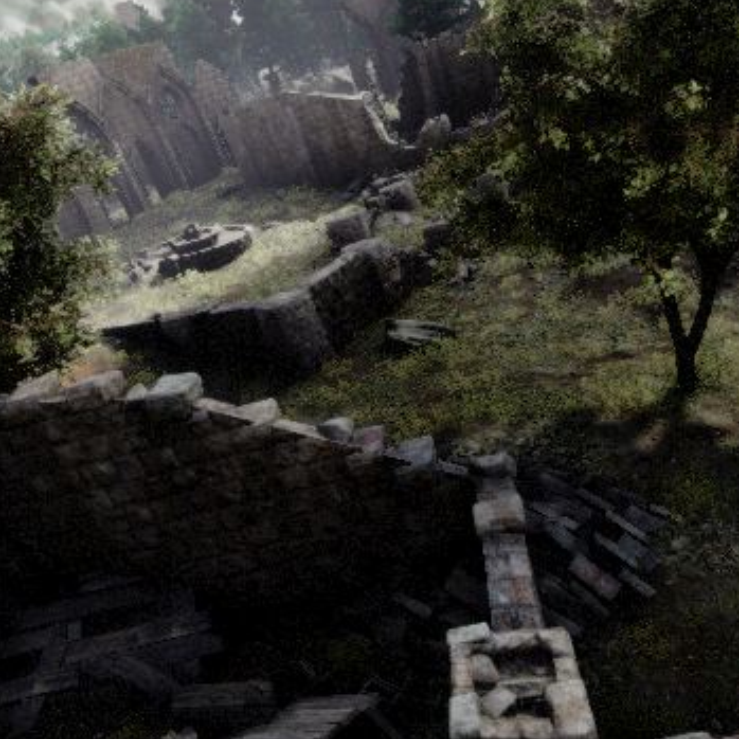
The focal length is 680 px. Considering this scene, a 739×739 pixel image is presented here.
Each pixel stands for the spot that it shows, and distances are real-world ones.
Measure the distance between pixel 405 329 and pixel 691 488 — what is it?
443 inches

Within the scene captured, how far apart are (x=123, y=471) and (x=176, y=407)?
172 centimetres

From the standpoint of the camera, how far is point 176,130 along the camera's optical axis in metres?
49.3

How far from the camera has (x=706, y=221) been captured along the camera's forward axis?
12404 millimetres

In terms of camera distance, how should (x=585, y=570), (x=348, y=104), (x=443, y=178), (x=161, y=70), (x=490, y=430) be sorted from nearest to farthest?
(x=585, y=570) → (x=443, y=178) → (x=490, y=430) → (x=348, y=104) → (x=161, y=70)

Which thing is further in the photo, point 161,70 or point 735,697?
point 161,70

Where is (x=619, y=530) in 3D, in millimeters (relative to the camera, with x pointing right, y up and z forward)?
(4540, -2922, 12011)

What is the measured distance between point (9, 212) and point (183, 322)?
9989 mm

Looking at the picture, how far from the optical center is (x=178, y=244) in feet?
111

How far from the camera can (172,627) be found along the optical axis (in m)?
12.2

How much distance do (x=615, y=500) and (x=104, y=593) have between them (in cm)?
983

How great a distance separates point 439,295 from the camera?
25.0m

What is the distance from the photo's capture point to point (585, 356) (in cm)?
1849

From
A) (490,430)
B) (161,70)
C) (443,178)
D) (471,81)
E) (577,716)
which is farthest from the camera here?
(161,70)

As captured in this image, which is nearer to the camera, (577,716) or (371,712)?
(577,716)

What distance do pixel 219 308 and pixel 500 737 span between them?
18853mm

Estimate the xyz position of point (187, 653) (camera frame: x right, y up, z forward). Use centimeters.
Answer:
(-318, -499, 1192)

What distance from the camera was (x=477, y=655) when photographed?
741 cm

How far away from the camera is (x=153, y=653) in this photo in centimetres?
1190

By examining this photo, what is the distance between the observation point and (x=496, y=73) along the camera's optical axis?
42.9 m

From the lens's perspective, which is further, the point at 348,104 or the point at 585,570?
the point at 348,104

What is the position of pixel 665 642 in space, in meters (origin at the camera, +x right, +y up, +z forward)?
(4.62, -4.26, 10.24)

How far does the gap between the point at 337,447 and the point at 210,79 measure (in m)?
47.5
